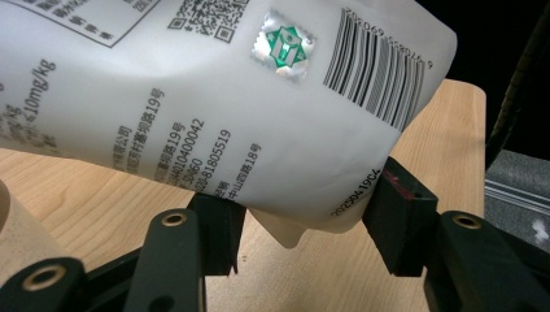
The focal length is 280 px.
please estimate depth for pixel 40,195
From the look of it, pixel 40,195 is 20.1 cm from the camera.

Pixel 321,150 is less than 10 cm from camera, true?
yes

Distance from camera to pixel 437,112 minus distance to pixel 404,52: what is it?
From the camera, pixel 437,112 is more distant than pixel 404,52 by 20.0 cm.

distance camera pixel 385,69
The depth of pixel 385,69 is 7.1 cm.

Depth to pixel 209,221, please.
Pixel 209,221 is at a depth of 7.0 cm.

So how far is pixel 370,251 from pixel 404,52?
Straight-line distance, pixel 370,251 to pixel 404,52: 12.3 cm.

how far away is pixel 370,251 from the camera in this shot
The estimated depth of pixel 370,251 from the camera is 16.2 cm.

